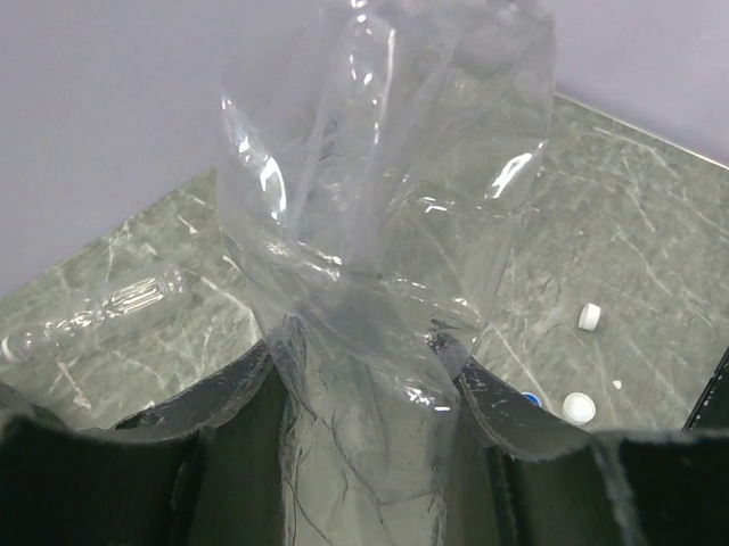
[request] i need the depth for the spot at (156, 204)
A rough figure will do.
[reply] roughly 29 inches
[request] The spot at (385, 424) — depth? A rough figure will do.
[reply] roughly 4 inches
[request] At what distance from the camera does the spot at (378, 341) appear? A rough figure will do.
[reply] roughly 4 inches
[request] From the camera's point of view, is the spot at (18, 325) more than 40 inches away? Reply YES or NO.
[reply] NO
[request] What's the distance from my viewpoint to the spot at (564, 338)? A rough figure will do.
[reply] roughly 22 inches
[request] How far into the scene is the spot at (119, 113), counting from the camera? A rough figure will do.
[reply] roughly 25 inches
[request] Checking: how far is the spot at (664, 247) from my camera right now? A rough figure will do.
[reply] roughly 24 inches
